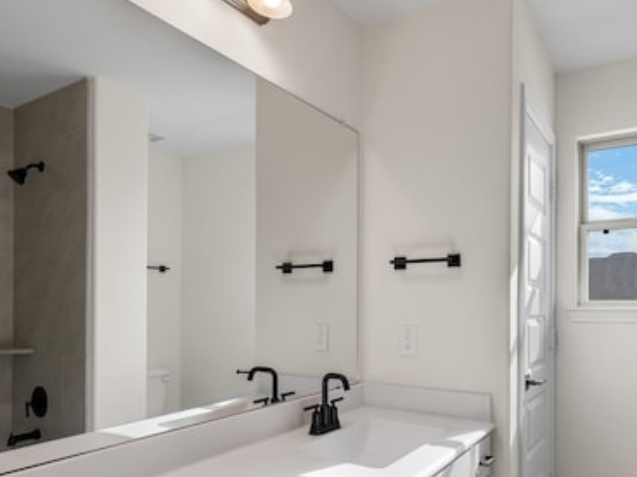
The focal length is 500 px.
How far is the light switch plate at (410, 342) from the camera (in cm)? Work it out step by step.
Edge pixels: (409, 324), (409, 357)
True size ≈ 13.9 cm
Size in the image = 357 - 324 = 33 px
Distance from the camera = focal length × true size / size in the image = 500 × 13.9 / 33 = 210.6 cm
